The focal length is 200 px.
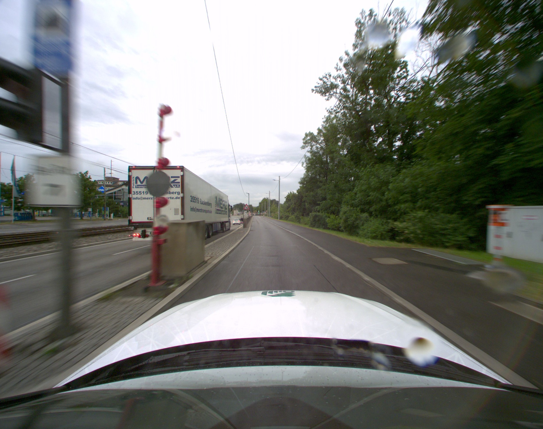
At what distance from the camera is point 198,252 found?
5.72m

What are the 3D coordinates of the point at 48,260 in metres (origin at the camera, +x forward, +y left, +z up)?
(8.01, 8.96, -1.86)

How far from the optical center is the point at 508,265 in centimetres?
532

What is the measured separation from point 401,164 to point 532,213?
54.5 feet

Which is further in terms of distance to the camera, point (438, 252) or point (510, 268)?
point (438, 252)

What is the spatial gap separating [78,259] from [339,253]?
34.5 feet

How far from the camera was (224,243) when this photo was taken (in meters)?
10.8

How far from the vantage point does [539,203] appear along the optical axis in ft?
21.6

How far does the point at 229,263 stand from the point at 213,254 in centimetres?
150

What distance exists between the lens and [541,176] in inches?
263

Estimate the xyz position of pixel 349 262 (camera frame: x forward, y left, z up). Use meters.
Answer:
(6.26, -2.29, -1.48)

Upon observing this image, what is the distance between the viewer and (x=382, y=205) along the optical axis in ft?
51.5

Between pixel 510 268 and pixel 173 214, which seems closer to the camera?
pixel 510 268

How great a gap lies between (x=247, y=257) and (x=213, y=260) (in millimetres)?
1291

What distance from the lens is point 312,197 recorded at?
29.0 meters

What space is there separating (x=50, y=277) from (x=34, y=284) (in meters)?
0.69

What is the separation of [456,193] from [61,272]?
54.1ft

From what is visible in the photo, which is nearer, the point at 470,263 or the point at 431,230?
the point at 470,263

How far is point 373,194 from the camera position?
15521 mm

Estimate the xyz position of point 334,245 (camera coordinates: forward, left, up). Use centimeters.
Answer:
(950, -274, -150)

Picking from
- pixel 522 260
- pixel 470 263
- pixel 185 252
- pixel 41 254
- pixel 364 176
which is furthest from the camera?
pixel 364 176

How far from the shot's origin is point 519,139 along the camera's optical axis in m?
5.74

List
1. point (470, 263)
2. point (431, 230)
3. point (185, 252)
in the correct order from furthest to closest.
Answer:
point (431, 230) > point (470, 263) > point (185, 252)
